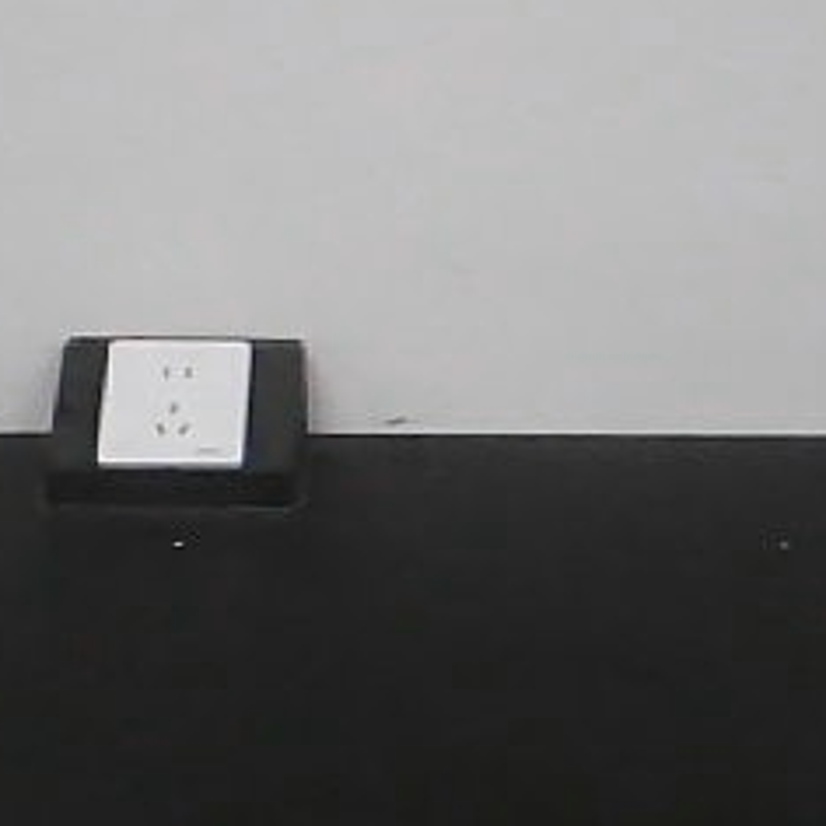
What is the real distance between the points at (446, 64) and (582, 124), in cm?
8.7
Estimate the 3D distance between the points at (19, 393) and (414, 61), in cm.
32.9
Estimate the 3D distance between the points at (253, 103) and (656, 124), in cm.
23.7
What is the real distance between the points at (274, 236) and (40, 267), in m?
0.143
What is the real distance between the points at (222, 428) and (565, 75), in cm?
29.2
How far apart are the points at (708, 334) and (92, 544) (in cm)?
39.5
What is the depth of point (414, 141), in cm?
100.0
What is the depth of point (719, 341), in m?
1.053
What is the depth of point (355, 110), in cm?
99.1
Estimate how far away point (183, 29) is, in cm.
96.5
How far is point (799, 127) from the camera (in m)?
0.997
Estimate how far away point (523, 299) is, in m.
1.040
